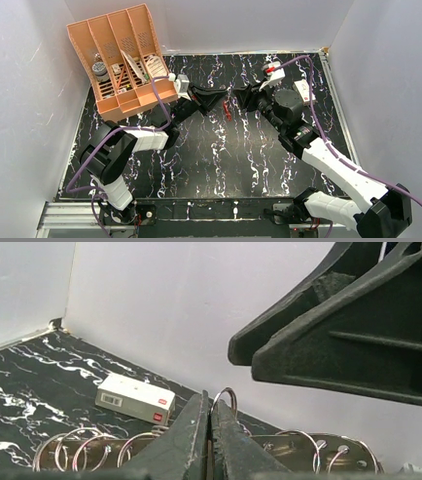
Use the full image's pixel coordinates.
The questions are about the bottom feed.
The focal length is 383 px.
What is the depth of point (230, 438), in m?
0.10
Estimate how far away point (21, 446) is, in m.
0.47
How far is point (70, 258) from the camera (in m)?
0.78
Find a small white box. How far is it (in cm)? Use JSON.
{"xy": [136, 397], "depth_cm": 57.6}
